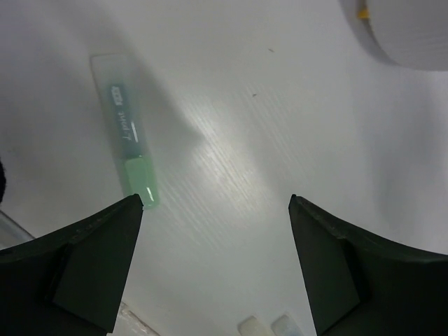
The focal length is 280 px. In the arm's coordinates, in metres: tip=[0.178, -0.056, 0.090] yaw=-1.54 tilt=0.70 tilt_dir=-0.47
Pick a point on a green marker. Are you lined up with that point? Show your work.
Green marker: at (127, 143)
Going straight down, the gripper lands at: (179, 165)
Gap right in the picture ≈ -0.038 m
Gap up in the picture ≈ 0.021 m
Picture right, in the arm's axes = (cos(yaw), sin(yaw)) = (cos(-1.54), sin(-1.54)) = (0.031, -1.000)
Picture up, in the arm's axes = (-sin(yaw), cos(yaw)) = (1.000, 0.031)
Move = gap right · picture right + gap up · picture up = -0.038 · (0.031, -1.000) + 0.021 · (1.000, 0.031) = (0.020, 0.039) m
Target = tip + move = (0.178, -0.056) + (0.020, 0.039) = (0.198, -0.017) m
Distance to move = √(0.020² + 0.039²) = 0.044 m
Lined up (within 0.02 m)? 0.044 ≥ 0.02, so no
